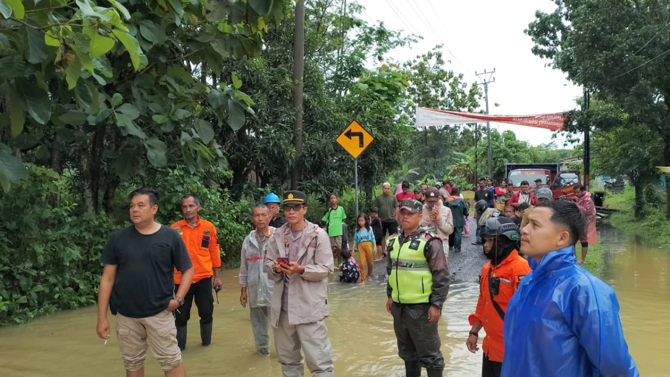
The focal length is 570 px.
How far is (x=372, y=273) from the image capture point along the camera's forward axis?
38.8 ft

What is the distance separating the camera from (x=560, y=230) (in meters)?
2.51

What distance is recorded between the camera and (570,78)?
66.8ft

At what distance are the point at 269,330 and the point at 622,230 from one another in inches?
729

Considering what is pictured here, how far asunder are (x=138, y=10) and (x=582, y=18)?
16967 millimetres

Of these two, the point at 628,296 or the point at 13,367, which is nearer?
the point at 13,367

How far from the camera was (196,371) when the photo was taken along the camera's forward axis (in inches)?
237

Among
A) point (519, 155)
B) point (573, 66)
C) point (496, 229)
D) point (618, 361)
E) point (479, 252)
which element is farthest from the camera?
point (519, 155)

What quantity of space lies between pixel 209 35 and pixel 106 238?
4896mm

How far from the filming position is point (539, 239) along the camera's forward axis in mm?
2537

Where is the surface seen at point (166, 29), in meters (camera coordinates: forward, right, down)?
(5.39, -1.60, -1.51)

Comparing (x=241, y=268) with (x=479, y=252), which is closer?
(x=241, y=268)

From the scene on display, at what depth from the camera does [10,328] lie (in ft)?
25.1

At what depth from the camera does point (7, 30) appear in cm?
354

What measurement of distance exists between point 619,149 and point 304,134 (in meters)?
14.9

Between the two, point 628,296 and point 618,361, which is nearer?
point 618,361

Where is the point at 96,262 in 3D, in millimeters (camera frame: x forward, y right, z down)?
(8992, -3774, 1168)

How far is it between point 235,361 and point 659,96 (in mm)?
17472

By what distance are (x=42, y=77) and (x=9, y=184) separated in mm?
731

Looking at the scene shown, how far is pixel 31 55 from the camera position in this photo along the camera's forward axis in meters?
3.28

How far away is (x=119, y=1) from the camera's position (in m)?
4.88

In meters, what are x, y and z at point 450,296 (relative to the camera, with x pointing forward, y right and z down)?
(9.70, 1.97, 1.84)

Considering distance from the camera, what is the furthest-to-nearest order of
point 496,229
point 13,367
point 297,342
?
point 13,367 > point 297,342 > point 496,229
